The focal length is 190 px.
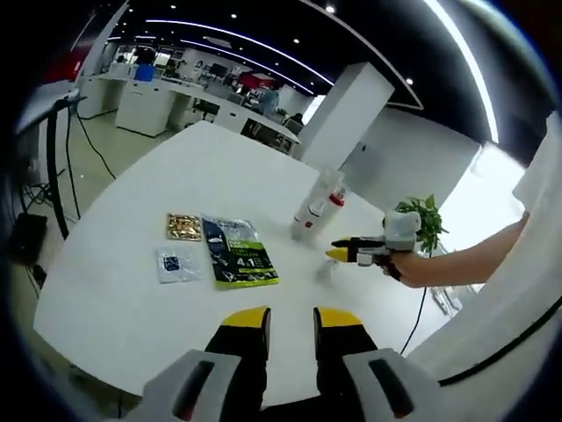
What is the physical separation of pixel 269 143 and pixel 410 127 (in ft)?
8.860

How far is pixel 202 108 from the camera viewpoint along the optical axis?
7.920ft

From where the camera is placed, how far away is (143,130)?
5.505 feet

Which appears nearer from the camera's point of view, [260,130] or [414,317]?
[414,317]

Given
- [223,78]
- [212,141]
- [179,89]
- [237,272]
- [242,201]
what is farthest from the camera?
[223,78]

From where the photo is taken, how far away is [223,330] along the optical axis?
7.8 cm

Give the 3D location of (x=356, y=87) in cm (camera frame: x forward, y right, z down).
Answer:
(223.3, 106.7, -214.1)

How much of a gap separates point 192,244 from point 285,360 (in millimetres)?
224

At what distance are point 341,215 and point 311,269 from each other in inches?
17.51

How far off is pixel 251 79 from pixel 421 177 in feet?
14.869

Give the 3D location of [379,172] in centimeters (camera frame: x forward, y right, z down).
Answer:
(297.5, 163.6, -88.9)

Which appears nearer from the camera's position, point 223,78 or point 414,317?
point 414,317

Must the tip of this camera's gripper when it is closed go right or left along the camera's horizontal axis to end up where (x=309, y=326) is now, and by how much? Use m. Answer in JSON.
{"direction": "right", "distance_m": 0.036}

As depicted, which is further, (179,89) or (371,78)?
(371,78)

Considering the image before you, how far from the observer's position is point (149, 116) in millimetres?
1603

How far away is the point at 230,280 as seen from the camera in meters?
0.259

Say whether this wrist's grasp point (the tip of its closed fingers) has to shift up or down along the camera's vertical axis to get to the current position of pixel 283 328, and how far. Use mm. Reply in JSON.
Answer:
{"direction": "down", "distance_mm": 107}

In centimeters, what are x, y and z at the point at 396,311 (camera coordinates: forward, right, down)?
(42.9, 31.4, 26.1)

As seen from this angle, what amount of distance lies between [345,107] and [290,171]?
240.3cm

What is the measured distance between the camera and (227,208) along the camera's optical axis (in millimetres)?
393

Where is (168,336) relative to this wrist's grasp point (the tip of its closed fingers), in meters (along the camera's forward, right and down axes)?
(0.022, -0.134, 0.078)

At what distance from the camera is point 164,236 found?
24.5 centimetres

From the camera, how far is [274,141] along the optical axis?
3217 millimetres

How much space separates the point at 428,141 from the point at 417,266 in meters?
3.160

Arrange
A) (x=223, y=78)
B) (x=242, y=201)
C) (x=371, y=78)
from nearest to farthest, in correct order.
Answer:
(x=242, y=201) < (x=371, y=78) < (x=223, y=78)

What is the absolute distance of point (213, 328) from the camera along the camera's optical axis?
0.623 ft

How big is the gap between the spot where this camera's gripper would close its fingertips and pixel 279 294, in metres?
0.182
